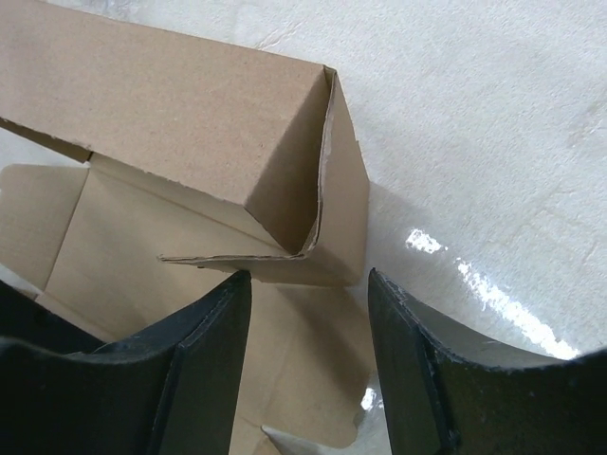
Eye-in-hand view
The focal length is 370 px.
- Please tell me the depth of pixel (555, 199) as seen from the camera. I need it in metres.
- 0.166 m
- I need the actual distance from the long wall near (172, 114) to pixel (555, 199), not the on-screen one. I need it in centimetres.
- 16.2 cm
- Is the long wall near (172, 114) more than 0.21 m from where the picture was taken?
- no
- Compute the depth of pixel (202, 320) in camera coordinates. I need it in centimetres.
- 9.2 cm
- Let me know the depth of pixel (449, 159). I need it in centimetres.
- 18.1 cm
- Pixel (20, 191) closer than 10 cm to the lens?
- no
